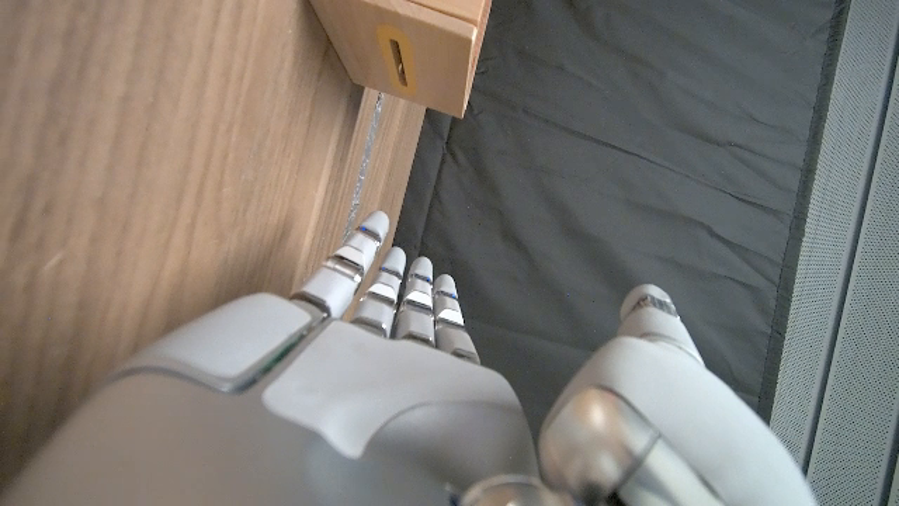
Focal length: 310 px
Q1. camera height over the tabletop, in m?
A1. It's 0.100 meters up.

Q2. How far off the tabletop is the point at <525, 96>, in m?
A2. It's 0.168 meters up.

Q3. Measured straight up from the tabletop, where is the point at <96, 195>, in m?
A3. Its height is 0.000 meters.

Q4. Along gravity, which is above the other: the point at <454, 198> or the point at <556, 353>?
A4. The point at <556, 353> is higher.

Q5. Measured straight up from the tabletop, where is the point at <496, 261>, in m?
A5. Its height is 0.193 meters.

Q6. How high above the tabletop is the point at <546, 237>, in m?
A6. Its height is 0.276 meters.

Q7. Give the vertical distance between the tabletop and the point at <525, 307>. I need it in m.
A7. It's 0.269 meters up.

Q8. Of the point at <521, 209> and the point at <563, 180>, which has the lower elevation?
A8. It's the point at <521, 209>.

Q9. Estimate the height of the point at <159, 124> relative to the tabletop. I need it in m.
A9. It's 0.000 meters up.

